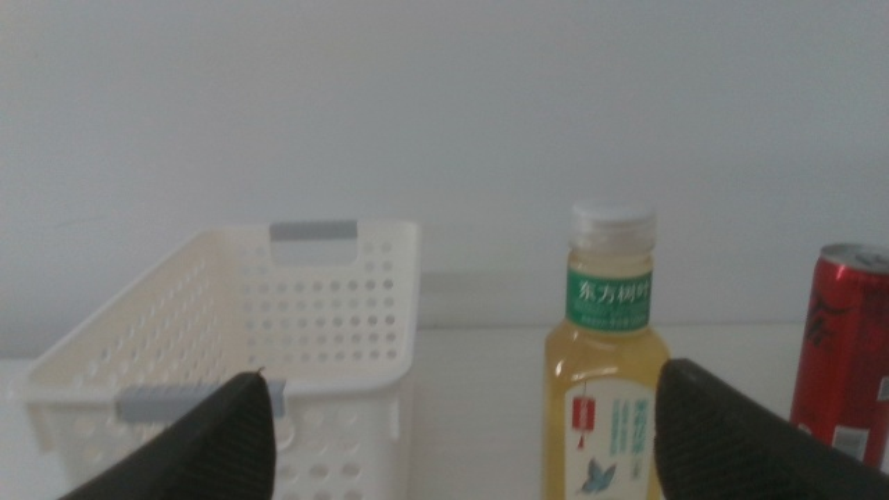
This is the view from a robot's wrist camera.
How far does the hand have to reach forward to get level with the red can?
Answer:
about 7.7 in
What is the distance that the fingertips are from the bottle?
Answer:
about 7.9 in
How should I move, left or right, to get my gripper in line with the red can?
Answer:
right
